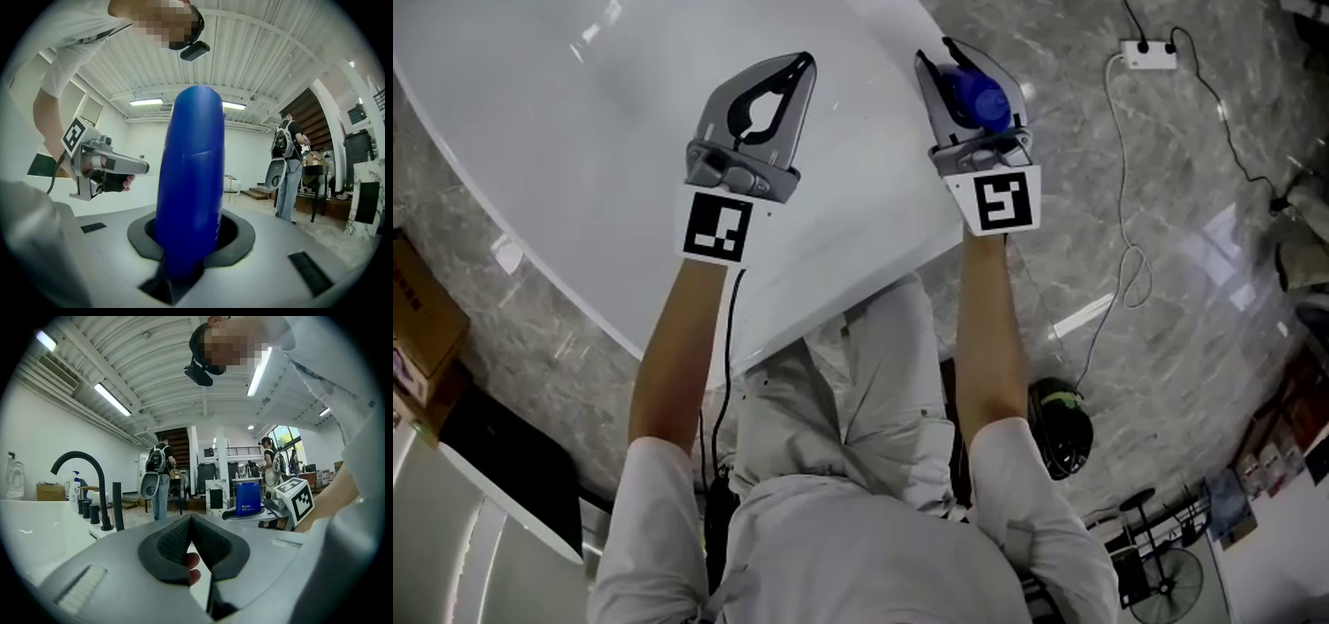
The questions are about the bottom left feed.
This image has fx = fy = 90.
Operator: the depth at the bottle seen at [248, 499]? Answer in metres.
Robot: That's 0.157 metres.
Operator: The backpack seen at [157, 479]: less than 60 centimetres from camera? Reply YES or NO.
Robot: NO
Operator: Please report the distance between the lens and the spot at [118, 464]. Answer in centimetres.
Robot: Roughly 288.7 centimetres.
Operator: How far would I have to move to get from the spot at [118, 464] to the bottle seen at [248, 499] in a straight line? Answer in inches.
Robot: approx 158.0 inches
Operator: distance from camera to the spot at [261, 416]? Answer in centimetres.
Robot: The spot at [261, 416] sits about 230.1 centimetres away.
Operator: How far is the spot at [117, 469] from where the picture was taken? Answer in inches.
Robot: 111.4 inches, roughly.
